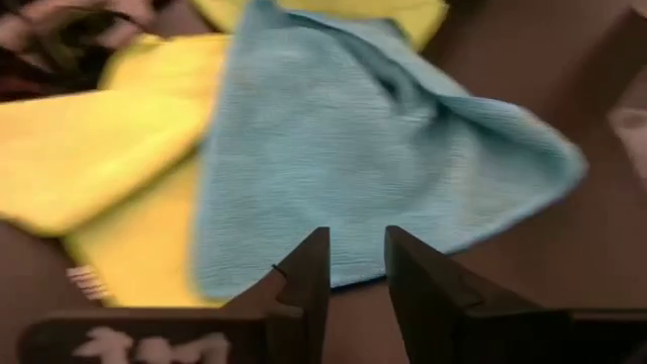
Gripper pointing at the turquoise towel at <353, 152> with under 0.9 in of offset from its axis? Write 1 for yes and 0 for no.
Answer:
1
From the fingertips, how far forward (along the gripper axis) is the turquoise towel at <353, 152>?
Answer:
about 0.121 m
